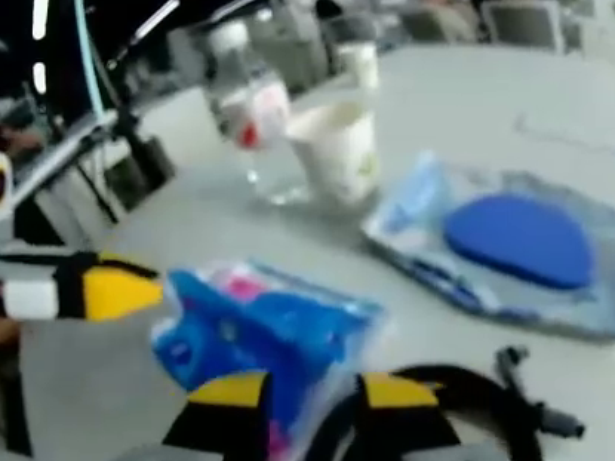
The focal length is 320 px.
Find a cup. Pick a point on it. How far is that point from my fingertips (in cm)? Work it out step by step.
Where the fingertips would meet: at (333, 363), depth ≈ 12.8 cm
Cup: at (331, 137), depth ≈ 20.2 cm
Forward = object depth - fingertip depth = 20.2 - 12.8 = 7.4 cm
Right of the fingertips ≈ 0.5 cm
Down from the fingertips ≈ -12.0 cm
Total distance = √(forward² + right² + down²) = √(7.4² + 0.5² + (-12.0)²) = 14.1 cm
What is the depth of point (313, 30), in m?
2.713
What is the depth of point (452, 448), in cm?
6.1
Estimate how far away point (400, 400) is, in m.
0.089
